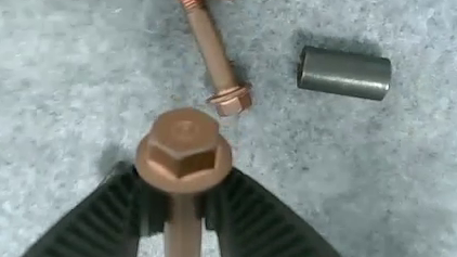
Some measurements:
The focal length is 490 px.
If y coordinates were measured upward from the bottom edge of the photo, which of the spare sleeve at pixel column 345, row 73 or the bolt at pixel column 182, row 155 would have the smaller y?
the bolt
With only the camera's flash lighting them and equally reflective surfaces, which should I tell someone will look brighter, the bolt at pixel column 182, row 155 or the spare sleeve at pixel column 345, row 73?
the bolt
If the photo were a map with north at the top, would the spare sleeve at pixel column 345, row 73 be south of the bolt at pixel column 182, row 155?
no
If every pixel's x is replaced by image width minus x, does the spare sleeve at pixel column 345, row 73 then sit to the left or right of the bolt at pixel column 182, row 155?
left
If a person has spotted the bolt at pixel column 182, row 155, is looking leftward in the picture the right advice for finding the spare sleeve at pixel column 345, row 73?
no
